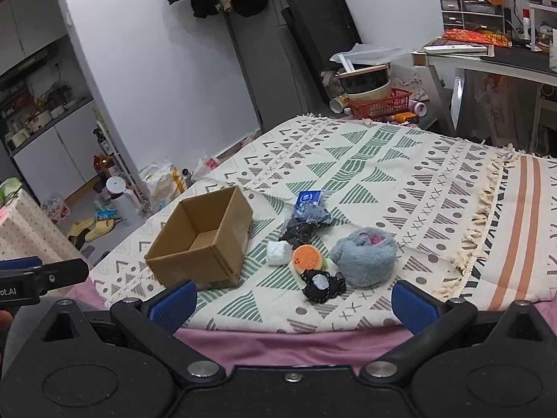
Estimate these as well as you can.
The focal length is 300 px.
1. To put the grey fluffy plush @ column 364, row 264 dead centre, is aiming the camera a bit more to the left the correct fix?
No
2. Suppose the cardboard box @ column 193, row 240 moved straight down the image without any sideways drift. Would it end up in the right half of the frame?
No
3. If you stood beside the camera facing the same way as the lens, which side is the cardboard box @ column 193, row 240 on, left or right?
Left
